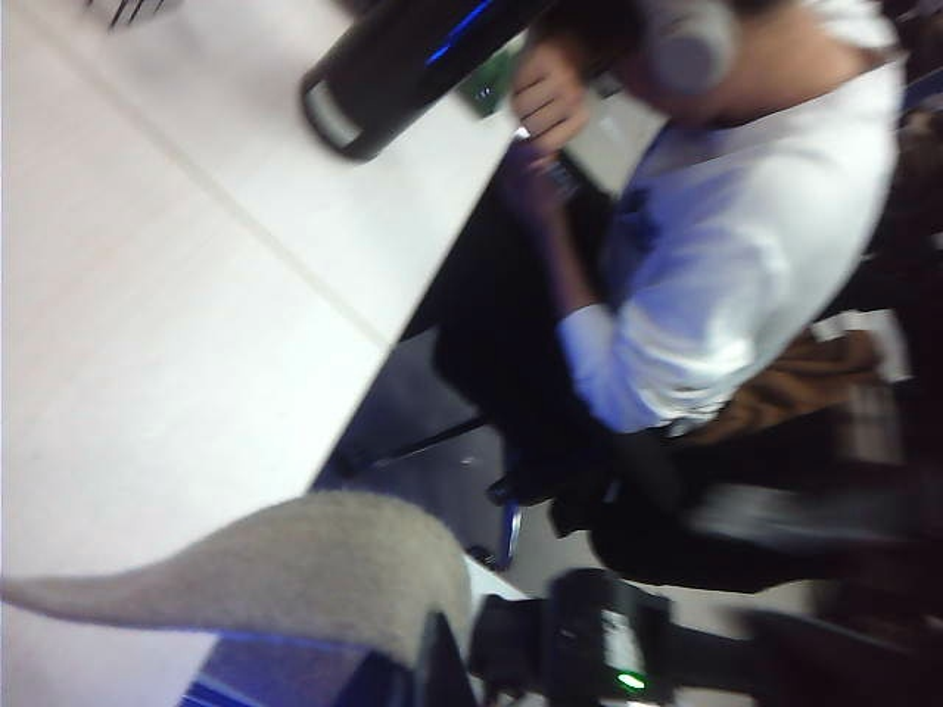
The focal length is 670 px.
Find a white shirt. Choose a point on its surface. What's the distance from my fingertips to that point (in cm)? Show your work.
Where the fingertips would meet: pixel (418, 623), depth ≈ 9.5 cm
White shirt: pixel (744, 224), depth ≈ 65.1 cm
Ahead = object depth - fingertip depth = 65.1 - 9.5 = 55.6 cm
Right of the fingertips ≈ 26.2 cm
Down from the fingertips ≈ -16.5 cm
Distance = √(ahead² + right² + down²) = √(55.6² + 26.2² + (-16.5)²) = 63.6 cm
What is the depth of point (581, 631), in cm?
38.5
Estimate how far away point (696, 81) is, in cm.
66.9
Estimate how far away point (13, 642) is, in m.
0.296
